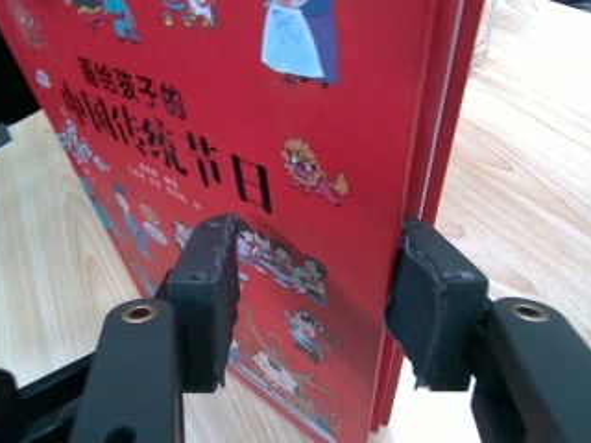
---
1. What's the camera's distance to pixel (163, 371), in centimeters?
About 5.4 cm.
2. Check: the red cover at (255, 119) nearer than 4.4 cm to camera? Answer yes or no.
No.
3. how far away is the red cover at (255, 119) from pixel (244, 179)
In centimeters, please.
About 1.9 cm.
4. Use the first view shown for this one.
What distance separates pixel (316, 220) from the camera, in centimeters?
About 9.0 cm.
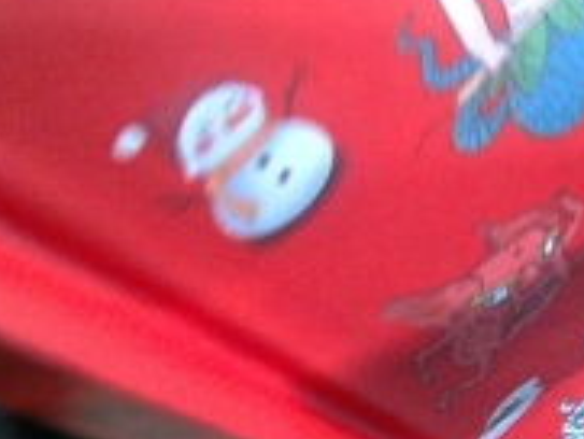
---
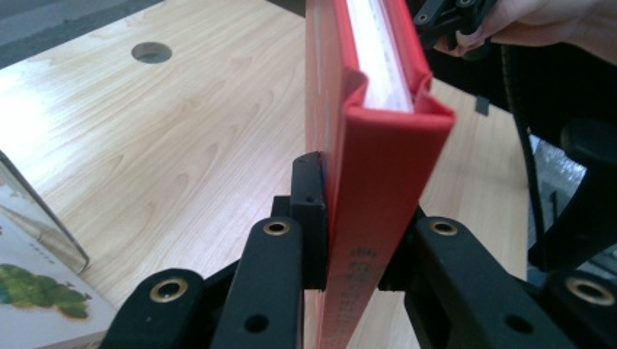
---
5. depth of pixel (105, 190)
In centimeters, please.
About 28.5 cm.
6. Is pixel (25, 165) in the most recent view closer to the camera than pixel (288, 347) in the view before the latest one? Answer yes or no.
No.
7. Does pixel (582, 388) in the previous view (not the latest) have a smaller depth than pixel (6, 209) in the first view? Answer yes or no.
Yes.
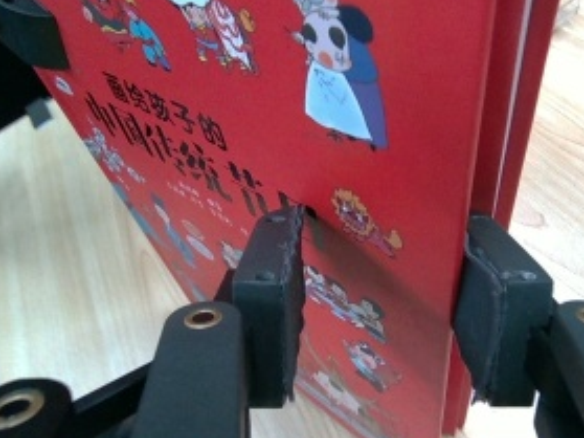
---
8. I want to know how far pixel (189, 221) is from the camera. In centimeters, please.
About 20.4 cm.
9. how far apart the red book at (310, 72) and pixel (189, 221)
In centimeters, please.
About 13.9 cm.
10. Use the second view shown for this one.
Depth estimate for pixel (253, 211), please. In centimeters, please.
About 6.4 cm.
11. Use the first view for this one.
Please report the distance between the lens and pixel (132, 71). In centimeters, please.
About 10.3 cm.
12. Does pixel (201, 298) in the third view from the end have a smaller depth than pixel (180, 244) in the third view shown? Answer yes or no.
Yes.
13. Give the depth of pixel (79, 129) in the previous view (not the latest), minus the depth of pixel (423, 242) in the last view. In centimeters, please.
23.9 cm.
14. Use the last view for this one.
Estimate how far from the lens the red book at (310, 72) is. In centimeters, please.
About 7.5 cm.
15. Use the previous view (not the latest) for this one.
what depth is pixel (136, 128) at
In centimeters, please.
About 33.6 cm.
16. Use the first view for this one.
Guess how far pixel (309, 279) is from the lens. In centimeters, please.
About 10.8 cm.
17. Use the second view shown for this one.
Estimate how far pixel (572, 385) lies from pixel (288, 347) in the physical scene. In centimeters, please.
About 5.0 cm.
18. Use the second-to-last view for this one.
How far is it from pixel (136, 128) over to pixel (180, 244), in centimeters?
About 14.8 cm.
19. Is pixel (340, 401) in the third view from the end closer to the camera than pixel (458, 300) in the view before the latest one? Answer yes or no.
No.
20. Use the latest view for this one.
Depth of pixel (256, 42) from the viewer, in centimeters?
About 8.0 cm.
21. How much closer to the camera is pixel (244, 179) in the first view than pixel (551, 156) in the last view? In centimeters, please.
17.5 cm.
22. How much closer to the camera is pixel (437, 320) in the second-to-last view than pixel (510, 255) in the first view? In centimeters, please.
17.6 cm.
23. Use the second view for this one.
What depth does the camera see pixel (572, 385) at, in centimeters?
About 10.0 cm.
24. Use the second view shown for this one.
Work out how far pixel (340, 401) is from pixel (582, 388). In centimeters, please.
About 4.4 cm.
